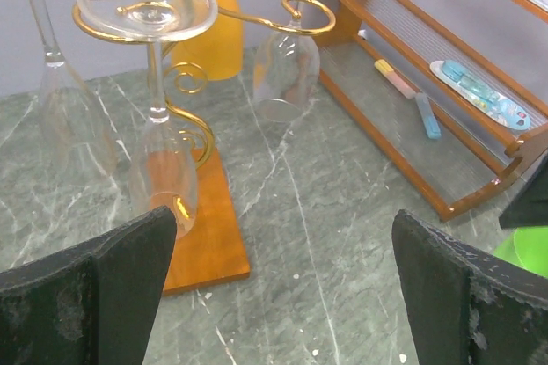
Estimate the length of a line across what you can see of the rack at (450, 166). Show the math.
Physical size ≈ 22.8 cm
Edge pixels: (362, 128), (461, 41)
Size in the image = √((461 − 362)² + (128 − 41)²) = 132 px
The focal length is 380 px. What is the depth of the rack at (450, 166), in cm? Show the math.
Depth = focal length × physical size ÷ size in the image = 380 × 22.8 ÷ 132 = 65.6 cm
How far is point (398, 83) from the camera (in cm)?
78.4
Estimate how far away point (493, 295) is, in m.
0.073
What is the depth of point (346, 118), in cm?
71.6
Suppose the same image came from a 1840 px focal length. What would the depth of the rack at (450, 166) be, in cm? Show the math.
Depth = focal length × physical size ÷ size in the image = 1840 × 22.8 ÷ 132 = 317.8 cm
